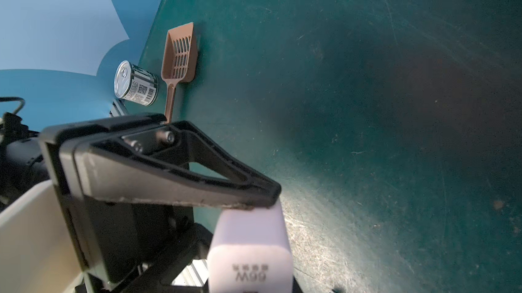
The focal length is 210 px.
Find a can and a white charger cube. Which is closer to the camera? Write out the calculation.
Can: pixel (136, 83), depth: about 44.0 cm
White charger cube: pixel (249, 257), depth: about 7.1 cm
Comparison: 7.1 < 44.0
Closer: white charger cube
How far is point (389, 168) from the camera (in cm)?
21.1
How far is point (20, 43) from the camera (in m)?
0.44
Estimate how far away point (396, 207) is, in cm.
20.6
